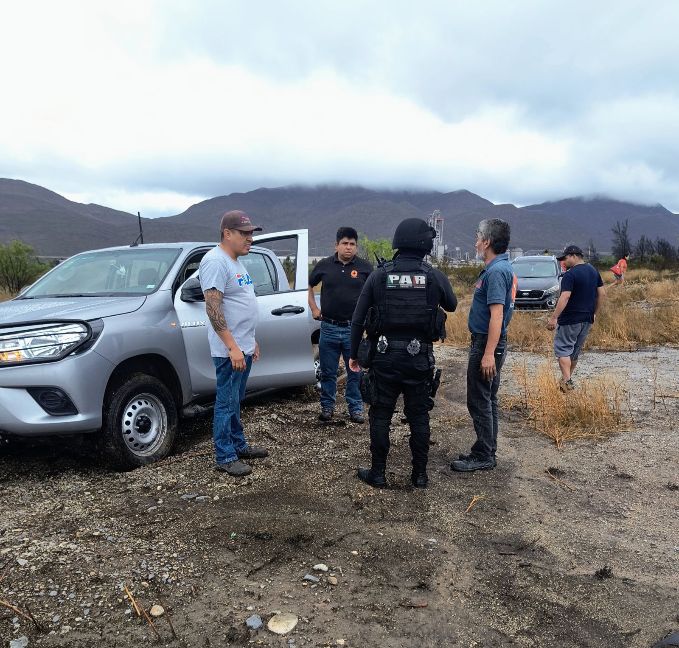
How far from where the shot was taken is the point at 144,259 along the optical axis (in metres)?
4.72

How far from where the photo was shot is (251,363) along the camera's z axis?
408 cm

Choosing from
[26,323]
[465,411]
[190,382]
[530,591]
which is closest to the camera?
[530,591]

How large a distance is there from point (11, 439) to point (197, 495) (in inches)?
48.6

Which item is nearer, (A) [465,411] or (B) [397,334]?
(B) [397,334]

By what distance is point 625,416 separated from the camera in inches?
211

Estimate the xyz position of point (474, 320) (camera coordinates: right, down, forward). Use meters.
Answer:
(1.03, -0.03, 4.06)

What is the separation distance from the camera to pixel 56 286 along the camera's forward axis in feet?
15.1

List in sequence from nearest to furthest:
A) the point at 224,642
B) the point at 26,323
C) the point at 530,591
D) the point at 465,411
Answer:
the point at 224,642 < the point at 530,591 < the point at 26,323 < the point at 465,411

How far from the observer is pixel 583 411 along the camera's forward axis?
5090mm

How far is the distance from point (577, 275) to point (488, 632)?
190 inches

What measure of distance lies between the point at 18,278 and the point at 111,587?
23041mm

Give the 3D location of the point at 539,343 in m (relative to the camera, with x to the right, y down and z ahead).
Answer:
(3.71, 0.36, 9.89)

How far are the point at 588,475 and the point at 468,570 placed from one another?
1.78 metres

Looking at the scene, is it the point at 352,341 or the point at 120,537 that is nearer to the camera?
the point at 120,537

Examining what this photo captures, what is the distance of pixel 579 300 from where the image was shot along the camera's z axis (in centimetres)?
620

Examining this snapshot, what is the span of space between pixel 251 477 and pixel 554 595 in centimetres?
215

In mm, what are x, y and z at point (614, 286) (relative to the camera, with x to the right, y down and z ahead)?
(10749, -1461, 20859)

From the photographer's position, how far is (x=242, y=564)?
2750 millimetres

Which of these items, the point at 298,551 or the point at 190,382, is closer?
the point at 298,551

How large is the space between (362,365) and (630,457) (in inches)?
96.7

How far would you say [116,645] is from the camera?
7.13 ft

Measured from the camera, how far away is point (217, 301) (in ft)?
12.1
